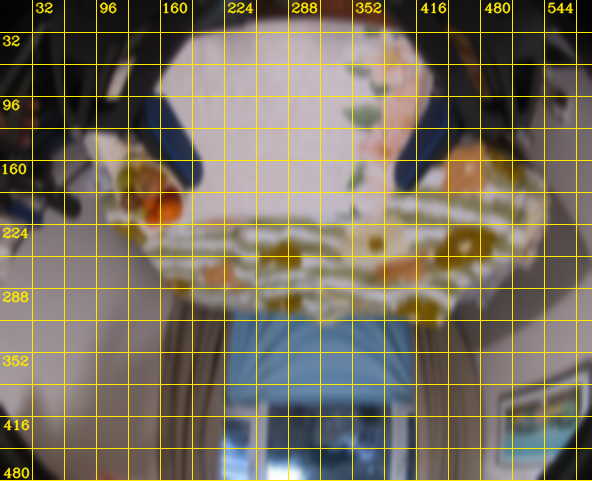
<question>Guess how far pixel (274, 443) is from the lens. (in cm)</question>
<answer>112.9 cm</answer>
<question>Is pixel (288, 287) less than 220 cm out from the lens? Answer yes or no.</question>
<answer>Yes</answer>
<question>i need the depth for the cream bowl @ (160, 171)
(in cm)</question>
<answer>37.4 cm</answer>
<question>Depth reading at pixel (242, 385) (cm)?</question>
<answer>136.8 cm</answer>
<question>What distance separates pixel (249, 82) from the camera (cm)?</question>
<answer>27.7 cm</answer>
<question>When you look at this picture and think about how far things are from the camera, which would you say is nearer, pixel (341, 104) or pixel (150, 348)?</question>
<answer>Pixel (341, 104)</answer>
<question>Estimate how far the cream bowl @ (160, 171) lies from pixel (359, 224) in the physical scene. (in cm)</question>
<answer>65.4 cm</answer>
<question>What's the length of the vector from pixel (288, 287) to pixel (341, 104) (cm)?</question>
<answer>97.4 cm</answer>
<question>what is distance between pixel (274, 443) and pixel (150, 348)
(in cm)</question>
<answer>101.8 cm</answer>
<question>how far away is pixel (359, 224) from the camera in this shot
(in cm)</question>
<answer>79.5 cm</answer>
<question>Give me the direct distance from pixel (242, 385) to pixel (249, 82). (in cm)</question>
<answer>163.7 cm</answer>
